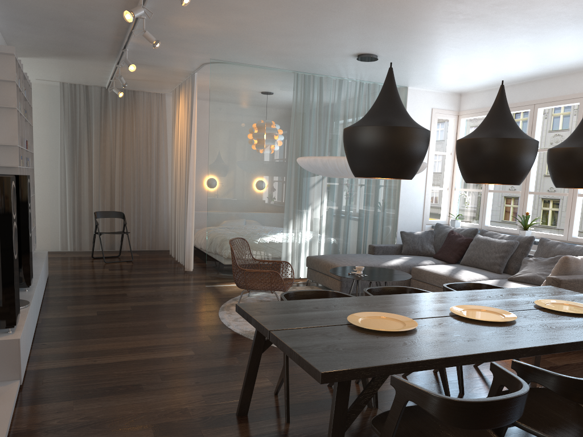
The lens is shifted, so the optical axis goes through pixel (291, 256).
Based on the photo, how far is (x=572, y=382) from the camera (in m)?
1.96

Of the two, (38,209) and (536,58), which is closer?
(536,58)

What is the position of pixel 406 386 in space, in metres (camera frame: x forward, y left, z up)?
(1.84, -0.42, -0.48)

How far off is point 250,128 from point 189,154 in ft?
3.91

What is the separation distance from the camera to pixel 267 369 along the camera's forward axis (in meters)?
3.72

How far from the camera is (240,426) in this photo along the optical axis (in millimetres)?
2835

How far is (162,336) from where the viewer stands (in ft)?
14.3

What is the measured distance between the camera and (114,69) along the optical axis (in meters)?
6.71

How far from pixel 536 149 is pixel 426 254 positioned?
4.40m

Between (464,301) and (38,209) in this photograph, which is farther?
(38,209)

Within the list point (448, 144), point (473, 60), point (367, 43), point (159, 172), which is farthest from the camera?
point (448, 144)

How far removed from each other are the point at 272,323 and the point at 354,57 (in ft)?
13.7

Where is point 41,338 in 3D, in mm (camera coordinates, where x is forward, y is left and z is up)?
(4156, 2066, -681)

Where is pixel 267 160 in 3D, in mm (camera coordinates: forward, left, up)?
(6512, 313, 1245)

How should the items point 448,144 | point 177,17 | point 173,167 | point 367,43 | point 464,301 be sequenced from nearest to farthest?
point 464,301, point 177,17, point 367,43, point 173,167, point 448,144

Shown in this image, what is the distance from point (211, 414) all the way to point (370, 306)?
3.70ft

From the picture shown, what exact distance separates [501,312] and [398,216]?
4.67 m

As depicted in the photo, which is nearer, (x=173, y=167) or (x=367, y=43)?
(x=367, y=43)

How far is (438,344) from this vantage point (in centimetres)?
227

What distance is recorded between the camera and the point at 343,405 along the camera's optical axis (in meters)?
2.01

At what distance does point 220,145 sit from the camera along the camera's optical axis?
20.5ft

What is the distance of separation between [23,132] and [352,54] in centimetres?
355

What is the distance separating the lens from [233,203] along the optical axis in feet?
21.1
